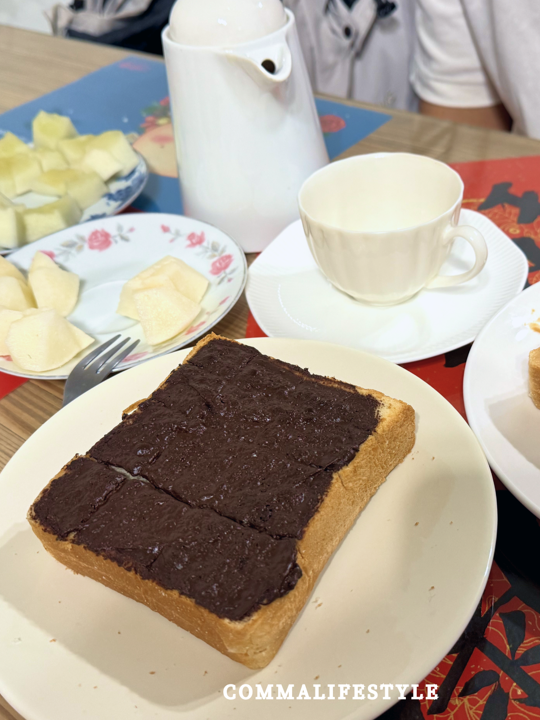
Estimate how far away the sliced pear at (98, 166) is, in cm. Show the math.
Endpoints: (85, 154), (118, 172)
Actual size ≈ 2.9 cm
Size in pixels = √((118 - 85)² + (172 - 154)²) = 38 px
Focal length ≈ 760 px
Depth = focal length · actual size / size in pixels = 760 · 2.9 / 38 = 58.0 cm
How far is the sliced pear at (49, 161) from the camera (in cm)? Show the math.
Endpoints: (34, 151), (68, 167)
Actual size ≈ 2.9 cm
Size in pixels = √((68 - 34)² + (167 - 151)²) = 38 px
Depth = focal length · actual size / size in pixels = 760 · 2.9 / 38 = 58.0 cm
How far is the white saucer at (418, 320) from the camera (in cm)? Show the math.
Endpoints: (244, 292), (527, 274)
Actual size ≈ 16.9 cm
Size in pixels = √((527 - 244)² + (292 - 274)²) = 284 px
Depth = focal length · actual size / size in pixels = 760 · 16.9 / 284 = 45.2 cm
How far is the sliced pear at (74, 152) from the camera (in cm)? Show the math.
Endpoints: (57, 147), (92, 147)
Actual size ≈ 2.8 cm
Size in pixels = 92 - 57 = 35 px
Depth = focal length · actual size / size in pixels = 760 · 2.8 / 35 = 60.8 cm
